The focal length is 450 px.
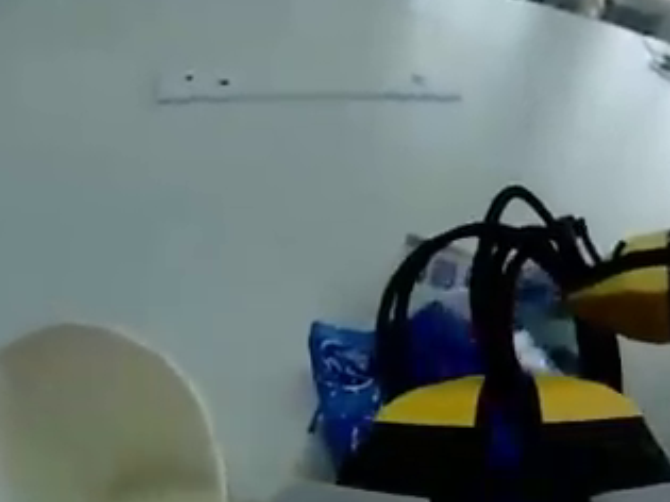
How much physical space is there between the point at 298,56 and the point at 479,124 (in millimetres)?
197

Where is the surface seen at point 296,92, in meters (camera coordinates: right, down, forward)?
(-0.038, -0.133, 0.377)

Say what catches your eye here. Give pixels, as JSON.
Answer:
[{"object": "paper cup", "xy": [90, 458]}]

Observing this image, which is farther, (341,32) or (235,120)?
(341,32)

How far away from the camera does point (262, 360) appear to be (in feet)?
0.650

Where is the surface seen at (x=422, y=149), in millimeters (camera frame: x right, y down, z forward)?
(66, -78, 338)

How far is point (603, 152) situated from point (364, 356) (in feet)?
1.197

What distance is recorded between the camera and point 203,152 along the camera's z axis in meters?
0.298

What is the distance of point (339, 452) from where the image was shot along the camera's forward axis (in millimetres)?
154

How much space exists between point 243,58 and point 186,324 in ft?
0.980

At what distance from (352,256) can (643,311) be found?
15.3 cm

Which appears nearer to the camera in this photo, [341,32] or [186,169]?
[186,169]

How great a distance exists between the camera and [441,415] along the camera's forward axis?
0.089 m

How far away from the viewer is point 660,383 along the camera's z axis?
19.7cm

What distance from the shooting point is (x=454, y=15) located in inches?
26.22

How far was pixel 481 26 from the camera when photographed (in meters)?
0.655

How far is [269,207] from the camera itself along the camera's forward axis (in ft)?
0.883

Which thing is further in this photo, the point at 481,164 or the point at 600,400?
the point at 481,164
